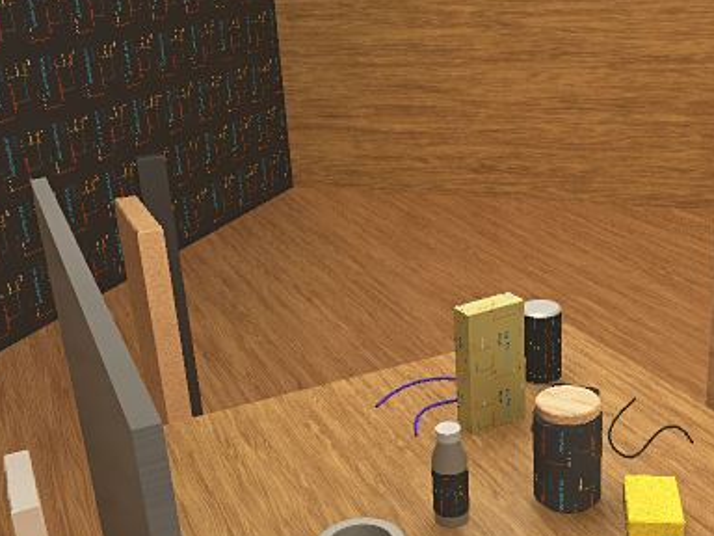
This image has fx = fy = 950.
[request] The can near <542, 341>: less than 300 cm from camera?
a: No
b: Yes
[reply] b: Yes
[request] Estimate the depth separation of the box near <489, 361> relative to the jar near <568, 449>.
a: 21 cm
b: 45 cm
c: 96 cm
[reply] a: 21 cm
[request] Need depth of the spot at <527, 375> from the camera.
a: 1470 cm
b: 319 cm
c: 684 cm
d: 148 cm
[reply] d: 148 cm
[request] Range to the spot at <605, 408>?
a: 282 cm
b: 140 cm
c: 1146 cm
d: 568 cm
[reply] b: 140 cm
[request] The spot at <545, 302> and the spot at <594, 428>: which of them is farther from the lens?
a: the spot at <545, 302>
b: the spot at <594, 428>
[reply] a: the spot at <545, 302>
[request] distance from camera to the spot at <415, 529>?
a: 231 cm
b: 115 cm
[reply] b: 115 cm
